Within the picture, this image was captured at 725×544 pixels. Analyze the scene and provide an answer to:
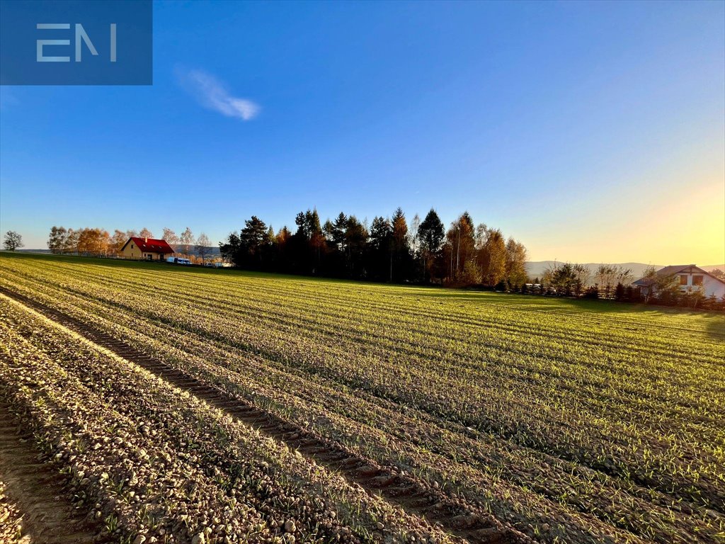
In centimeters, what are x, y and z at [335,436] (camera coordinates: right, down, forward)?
(-40, 243, 445)

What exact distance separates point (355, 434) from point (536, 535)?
2402 mm

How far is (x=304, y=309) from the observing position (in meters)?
15.9

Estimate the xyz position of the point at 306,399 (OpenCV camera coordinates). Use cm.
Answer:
(-104, 237, 562)

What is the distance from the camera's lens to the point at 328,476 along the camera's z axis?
361 centimetres

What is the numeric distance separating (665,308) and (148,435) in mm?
40145

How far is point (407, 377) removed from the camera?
23.0 ft

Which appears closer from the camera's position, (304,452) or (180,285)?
(304,452)

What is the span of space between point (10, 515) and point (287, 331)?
7916 mm

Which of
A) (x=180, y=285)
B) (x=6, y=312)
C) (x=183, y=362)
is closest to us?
(x=183, y=362)

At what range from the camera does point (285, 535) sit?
9.11 ft

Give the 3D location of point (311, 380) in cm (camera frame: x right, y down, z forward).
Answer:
(-111, 236, 657)

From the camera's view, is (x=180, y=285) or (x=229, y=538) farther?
(x=180, y=285)

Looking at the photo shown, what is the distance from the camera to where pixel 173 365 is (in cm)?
691

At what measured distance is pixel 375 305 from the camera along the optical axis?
19422 mm

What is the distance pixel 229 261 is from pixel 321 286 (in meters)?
50.7

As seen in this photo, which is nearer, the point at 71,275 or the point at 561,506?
the point at 561,506

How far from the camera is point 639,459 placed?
423 cm

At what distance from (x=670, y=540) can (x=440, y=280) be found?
166 ft

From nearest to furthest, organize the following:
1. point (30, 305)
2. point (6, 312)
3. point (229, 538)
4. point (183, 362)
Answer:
point (229, 538)
point (183, 362)
point (6, 312)
point (30, 305)

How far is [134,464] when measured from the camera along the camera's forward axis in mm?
3502

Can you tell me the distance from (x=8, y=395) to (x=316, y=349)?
591cm

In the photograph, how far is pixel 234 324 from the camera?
11453 millimetres
